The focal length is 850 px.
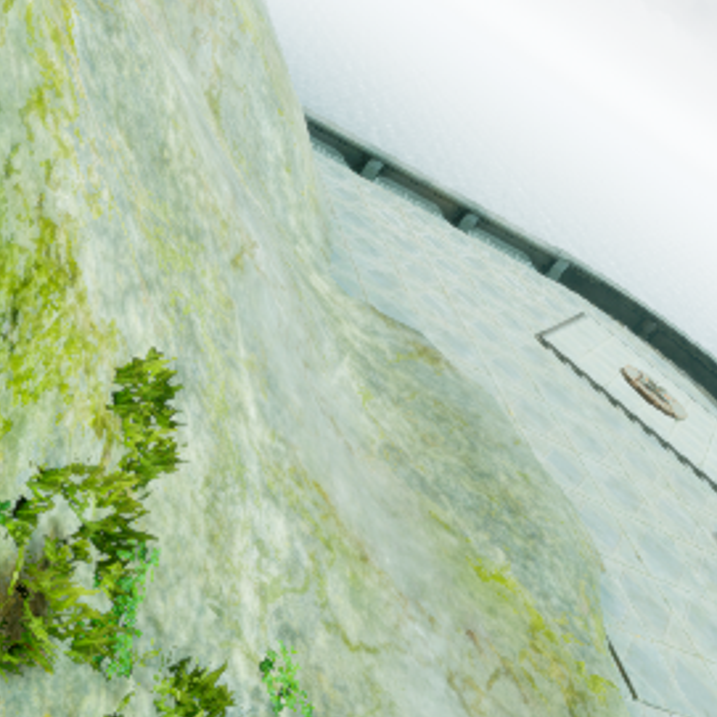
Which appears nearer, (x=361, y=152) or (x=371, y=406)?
(x=371, y=406)

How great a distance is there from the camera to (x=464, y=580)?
1078 cm

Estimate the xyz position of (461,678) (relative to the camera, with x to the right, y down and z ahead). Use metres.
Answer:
(0.97, 3.07, 9.36)

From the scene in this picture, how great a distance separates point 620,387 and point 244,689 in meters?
17.5

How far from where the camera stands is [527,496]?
13.6 m

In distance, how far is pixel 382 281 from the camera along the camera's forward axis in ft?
61.8

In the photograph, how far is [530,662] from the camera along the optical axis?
33.9 feet

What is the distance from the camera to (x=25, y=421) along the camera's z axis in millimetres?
5445

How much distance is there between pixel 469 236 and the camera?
26719mm

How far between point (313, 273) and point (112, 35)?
8.54m

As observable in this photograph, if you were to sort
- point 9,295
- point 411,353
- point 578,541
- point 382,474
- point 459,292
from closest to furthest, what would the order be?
point 9,295
point 382,474
point 578,541
point 411,353
point 459,292

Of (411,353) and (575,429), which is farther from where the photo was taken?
(575,429)

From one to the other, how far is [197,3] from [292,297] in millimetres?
5870

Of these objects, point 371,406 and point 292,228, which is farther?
point 292,228

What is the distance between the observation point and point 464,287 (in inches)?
872

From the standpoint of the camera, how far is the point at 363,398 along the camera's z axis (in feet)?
41.2

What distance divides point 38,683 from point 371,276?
45.6 ft

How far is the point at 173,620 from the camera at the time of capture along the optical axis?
675 cm

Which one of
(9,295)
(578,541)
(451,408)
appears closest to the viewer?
(9,295)

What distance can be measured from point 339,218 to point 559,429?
6986 millimetres

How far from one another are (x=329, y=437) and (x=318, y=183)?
971 centimetres

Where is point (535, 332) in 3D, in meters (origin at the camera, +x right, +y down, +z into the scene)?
(4.50, -0.88, 22.68)

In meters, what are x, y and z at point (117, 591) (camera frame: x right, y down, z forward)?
(-1.62, 1.49, 5.86)
